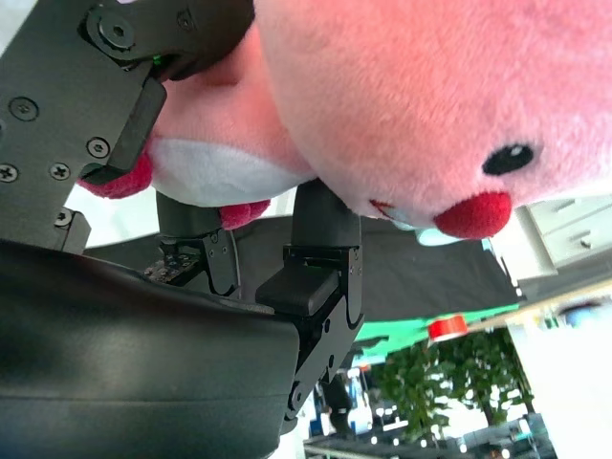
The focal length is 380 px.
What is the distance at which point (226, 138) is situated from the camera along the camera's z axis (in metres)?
0.086

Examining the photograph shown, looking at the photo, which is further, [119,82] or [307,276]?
[307,276]

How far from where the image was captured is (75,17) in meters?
0.066

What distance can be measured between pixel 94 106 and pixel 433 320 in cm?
92.0

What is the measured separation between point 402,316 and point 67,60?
2.736 feet

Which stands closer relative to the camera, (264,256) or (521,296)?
(264,256)

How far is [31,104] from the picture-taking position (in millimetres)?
63

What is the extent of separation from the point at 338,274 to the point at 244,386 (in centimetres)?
6.1

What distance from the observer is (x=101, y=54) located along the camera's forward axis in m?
0.069

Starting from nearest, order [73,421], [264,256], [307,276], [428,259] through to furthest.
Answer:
[73,421]
[307,276]
[264,256]
[428,259]

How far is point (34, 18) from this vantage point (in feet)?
0.205

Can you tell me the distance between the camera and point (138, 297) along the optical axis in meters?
0.060

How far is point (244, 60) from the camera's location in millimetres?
87

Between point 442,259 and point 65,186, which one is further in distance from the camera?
point 442,259

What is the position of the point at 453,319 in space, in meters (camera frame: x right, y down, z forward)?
(0.355, 0.215, 0.921)

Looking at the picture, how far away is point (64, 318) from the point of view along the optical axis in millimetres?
52

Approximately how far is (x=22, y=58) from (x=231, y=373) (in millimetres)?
64

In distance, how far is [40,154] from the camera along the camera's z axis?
6.4 cm

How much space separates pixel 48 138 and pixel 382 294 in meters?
0.804

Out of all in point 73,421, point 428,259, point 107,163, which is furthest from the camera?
point 428,259

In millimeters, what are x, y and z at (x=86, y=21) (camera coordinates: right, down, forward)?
(-39, -37, 66)

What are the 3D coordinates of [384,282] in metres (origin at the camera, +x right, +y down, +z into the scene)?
(0.169, 0.112, 0.840)

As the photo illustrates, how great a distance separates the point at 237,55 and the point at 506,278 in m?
1.017
